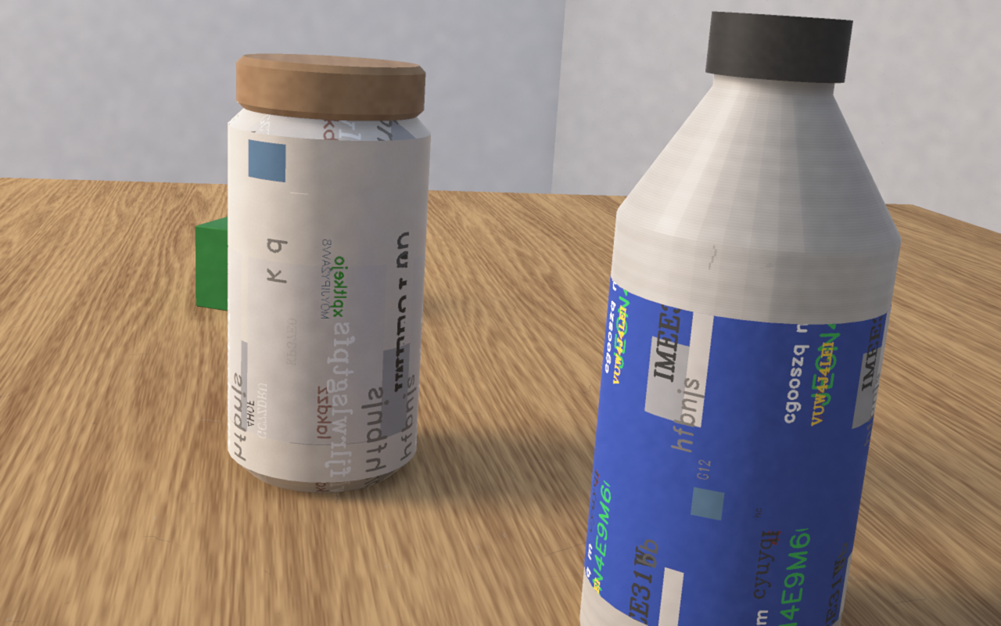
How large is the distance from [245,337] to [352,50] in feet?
10.301

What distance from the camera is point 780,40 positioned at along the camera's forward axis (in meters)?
0.232

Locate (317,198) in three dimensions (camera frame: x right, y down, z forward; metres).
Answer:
(-0.051, -0.032, 0.318)

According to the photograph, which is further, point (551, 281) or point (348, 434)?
point (551, 281)

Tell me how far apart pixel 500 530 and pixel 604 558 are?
7.1cm

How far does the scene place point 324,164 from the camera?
31.6 cm

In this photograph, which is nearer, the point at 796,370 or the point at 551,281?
the point at 796,370

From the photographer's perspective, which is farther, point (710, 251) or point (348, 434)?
point (348, 434)

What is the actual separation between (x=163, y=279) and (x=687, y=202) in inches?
16.16

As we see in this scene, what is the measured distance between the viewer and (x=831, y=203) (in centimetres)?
23.1

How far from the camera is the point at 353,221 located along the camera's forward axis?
0.322 m

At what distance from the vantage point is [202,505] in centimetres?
33.5

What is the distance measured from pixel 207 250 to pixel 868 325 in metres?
0.365

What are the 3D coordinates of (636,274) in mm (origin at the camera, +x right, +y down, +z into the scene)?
(30, -8, 245)

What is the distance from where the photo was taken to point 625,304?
0.250 metres

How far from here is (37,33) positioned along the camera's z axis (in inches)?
106.44

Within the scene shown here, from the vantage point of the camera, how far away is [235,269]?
336 mm
